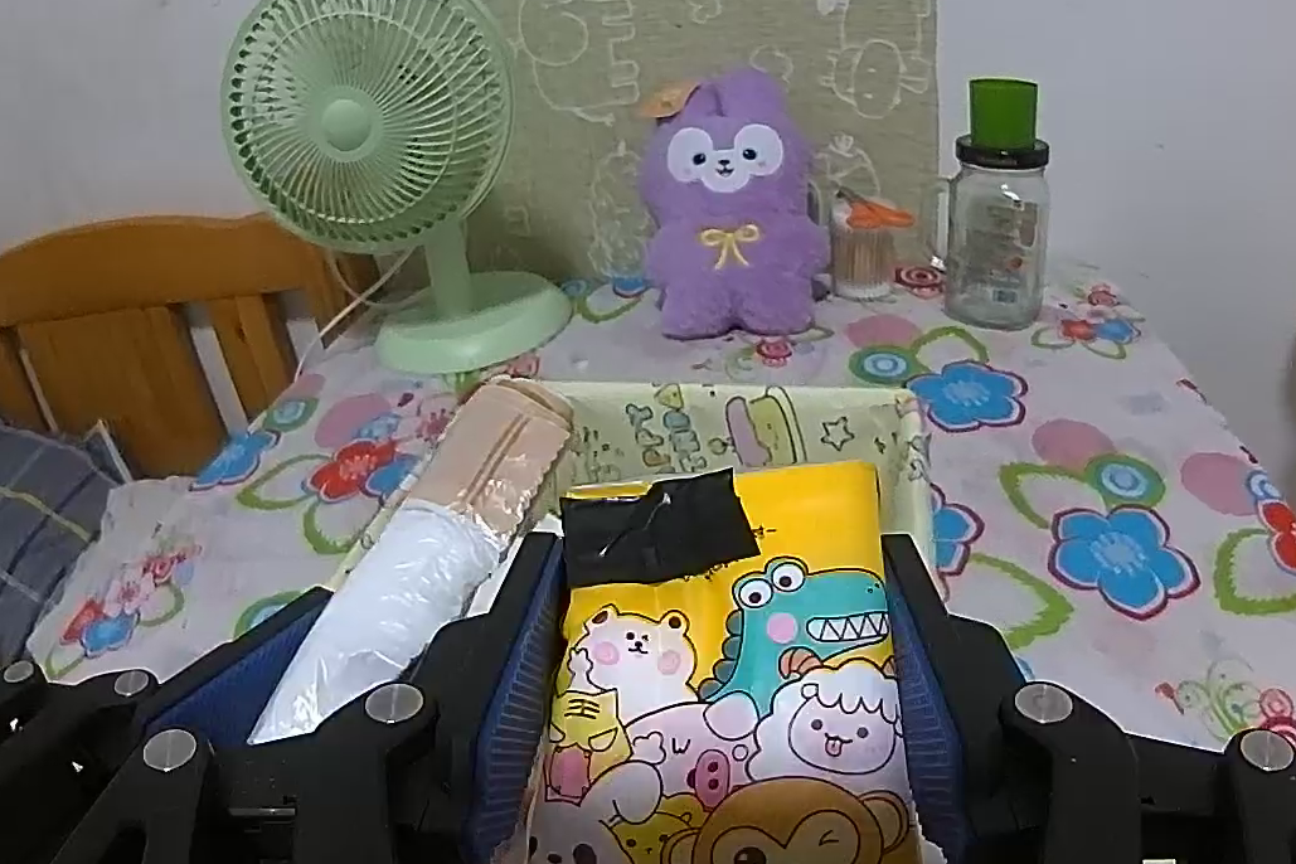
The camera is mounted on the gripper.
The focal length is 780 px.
1. Sliding the green desk fan at (369, 88) straight sideways out of the frame, which way is the shorter trip, right or left?
[1] left [2] right
1
2. Would a block dropped immediately to the image-left of the yellow cartoon tissue pack at (719, 799) crowd the space between the yellow cartoon tissue pack at (719, 799) and the green desk fan at (369, 88)?
[1] no [2] yes
2
